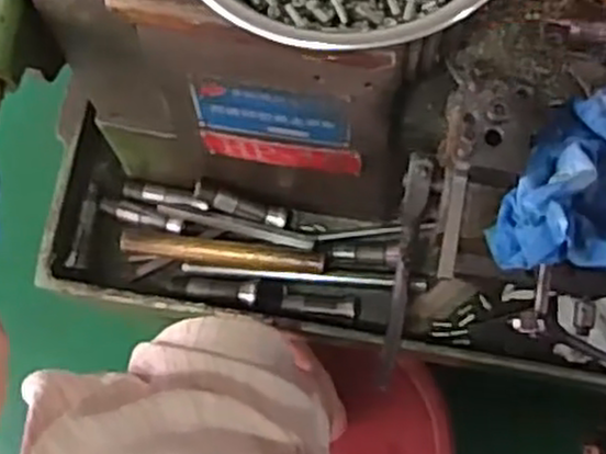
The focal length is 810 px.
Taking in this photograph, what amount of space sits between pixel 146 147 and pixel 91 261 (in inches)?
4.35

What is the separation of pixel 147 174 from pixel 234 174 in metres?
0.07

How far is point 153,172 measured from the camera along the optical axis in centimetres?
66.2

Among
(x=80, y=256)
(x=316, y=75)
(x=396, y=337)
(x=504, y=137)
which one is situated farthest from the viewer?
(x=80, y=256)

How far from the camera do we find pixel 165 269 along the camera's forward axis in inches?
26.58

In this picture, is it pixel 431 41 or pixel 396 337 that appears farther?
pixel 396 337

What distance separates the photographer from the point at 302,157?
560 mm

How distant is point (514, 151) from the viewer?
0.43 meters

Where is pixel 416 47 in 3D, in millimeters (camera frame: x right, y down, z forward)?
(62, -97, 442)

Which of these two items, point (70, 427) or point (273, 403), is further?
point (273, 403)

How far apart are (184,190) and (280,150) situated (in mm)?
142

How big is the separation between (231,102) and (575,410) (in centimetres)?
87.3

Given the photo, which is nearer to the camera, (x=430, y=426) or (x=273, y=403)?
(x=273, y=403)

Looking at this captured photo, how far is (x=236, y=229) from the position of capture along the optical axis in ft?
2.20

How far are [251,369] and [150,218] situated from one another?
0.21 meters

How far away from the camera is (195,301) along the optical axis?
0.65 m

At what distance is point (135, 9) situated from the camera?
16.63 inches

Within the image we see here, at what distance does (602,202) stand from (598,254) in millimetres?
28

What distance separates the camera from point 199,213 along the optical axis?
2.204ft

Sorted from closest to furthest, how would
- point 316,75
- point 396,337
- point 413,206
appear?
point 316,75, point 413,206, point 396,337

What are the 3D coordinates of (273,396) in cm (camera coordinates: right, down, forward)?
(-1.8, 10.8, 51.7)

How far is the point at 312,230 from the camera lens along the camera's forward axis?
0.67 meters

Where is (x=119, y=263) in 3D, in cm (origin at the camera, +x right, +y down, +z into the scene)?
(-15.0, 3.0, 67.7)
